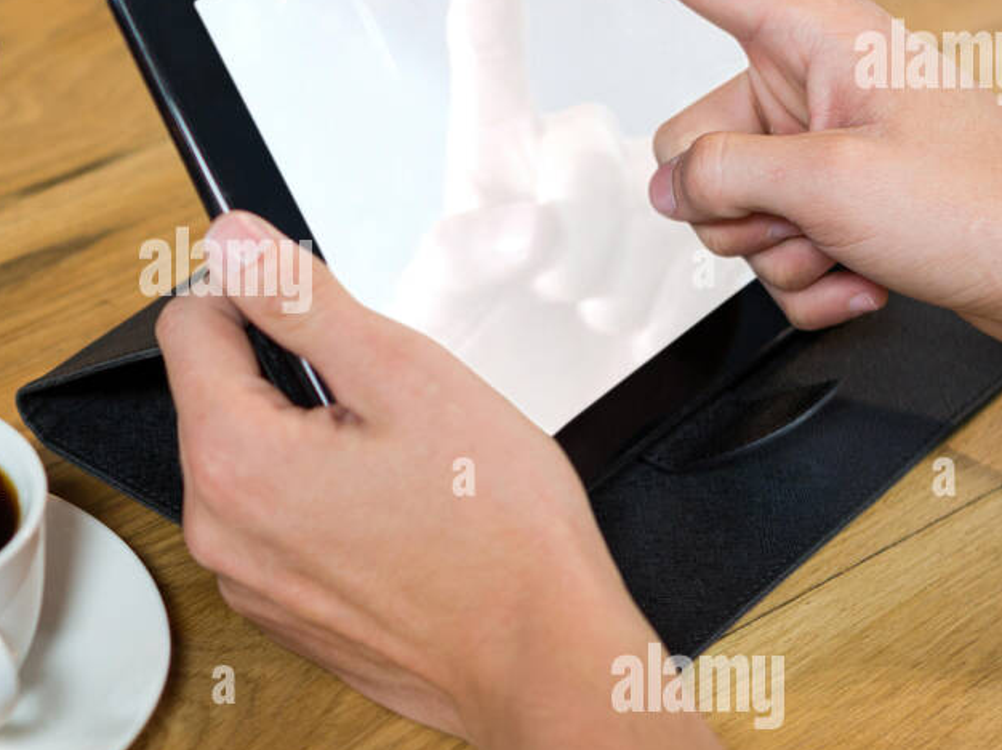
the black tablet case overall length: 27.2 centimetres
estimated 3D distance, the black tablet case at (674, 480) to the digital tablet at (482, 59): 13.0 centimetres
